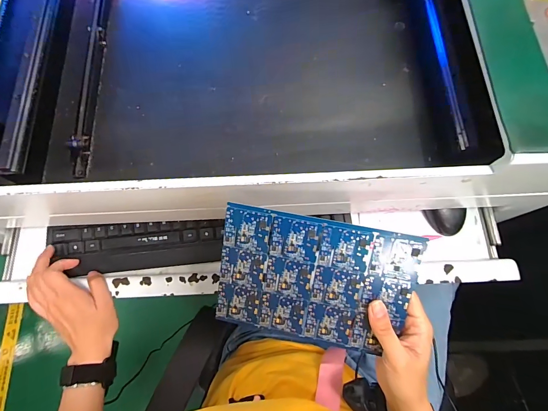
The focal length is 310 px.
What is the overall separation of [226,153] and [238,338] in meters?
0.34

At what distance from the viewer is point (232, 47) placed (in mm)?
481

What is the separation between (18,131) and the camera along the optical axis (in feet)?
1.19

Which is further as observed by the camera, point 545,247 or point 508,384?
point 508,384

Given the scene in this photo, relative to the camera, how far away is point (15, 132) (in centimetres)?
35.9

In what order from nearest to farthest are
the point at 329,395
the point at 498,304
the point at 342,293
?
the point at 342,293
the point at 329,395
the point at 498,304

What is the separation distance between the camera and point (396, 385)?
28.7 centimetres

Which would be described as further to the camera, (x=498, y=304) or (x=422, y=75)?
(x=498, y=304)

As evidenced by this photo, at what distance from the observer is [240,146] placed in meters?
0.39

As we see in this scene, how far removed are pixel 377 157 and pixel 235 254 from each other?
212mm

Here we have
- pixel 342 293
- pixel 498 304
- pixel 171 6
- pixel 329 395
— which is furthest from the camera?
pixel 498 304

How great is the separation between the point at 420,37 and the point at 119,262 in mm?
520

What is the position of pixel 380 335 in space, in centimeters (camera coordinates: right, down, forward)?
(10.1, 12.4, 29.4)

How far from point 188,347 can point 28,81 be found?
0.41 meters

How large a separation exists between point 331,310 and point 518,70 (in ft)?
0.96

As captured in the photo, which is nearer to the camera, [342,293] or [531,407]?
[342,293]

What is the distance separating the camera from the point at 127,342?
96.6cm

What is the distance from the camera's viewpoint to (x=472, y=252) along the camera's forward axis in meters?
0.46

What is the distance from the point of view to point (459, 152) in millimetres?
351

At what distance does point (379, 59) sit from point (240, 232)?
320mm

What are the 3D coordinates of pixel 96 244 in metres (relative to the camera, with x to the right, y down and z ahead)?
(-0.256, 0.057, 0.446)

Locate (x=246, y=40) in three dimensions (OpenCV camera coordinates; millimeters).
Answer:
(-43, -261, 487)

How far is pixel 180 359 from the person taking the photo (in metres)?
0.46
